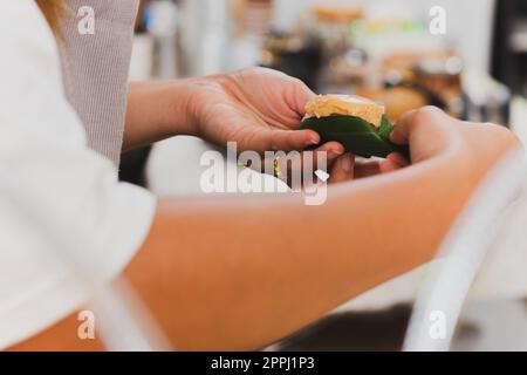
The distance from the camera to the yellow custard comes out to 38.0 inches.
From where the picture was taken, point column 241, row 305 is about 32.4 inches away.
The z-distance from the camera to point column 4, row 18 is 30.9 inches.
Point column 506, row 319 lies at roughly 39.0 inches from the camera.
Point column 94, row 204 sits 30.8 inches from the camera.
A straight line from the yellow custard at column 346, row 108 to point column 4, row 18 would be 12.1 inches long.
